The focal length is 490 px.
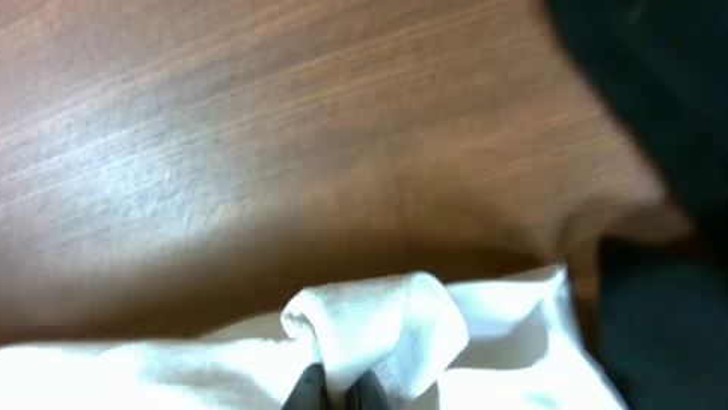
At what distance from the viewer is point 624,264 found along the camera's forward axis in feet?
0.642

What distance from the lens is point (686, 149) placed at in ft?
0.608

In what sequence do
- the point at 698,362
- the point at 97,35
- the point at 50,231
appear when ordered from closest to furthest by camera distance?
1. the point at 698,362
2. the point at 97,35
3. the point at 50,231

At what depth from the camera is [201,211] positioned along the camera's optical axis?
0.778 ft

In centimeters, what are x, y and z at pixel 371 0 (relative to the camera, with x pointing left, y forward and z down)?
(-0.3, 19.8, -8.3)

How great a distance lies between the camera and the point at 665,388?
0.649 feet

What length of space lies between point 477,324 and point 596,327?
0.059m

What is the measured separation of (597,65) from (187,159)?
181 millimetres

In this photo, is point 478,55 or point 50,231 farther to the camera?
point 50,231

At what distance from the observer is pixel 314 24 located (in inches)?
8.08

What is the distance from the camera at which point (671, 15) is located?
175 millimetres

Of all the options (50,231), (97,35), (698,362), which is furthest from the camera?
(50,231)

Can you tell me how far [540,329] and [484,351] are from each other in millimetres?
23

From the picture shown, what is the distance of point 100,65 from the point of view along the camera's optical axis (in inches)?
9.02

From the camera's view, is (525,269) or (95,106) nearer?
(525,269)

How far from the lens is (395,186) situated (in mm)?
215

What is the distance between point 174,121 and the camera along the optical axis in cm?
22.8

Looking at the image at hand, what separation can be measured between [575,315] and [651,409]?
1.82 inches

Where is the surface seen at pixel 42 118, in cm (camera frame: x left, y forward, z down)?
(16.4, 24.2, -4.4)

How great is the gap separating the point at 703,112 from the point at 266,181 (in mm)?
176

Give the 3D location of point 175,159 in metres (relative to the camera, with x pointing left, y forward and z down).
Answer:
(0.091, 0.233, -0.022)

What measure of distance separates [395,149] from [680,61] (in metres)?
0.109

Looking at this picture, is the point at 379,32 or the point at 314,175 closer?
the point at 379,32
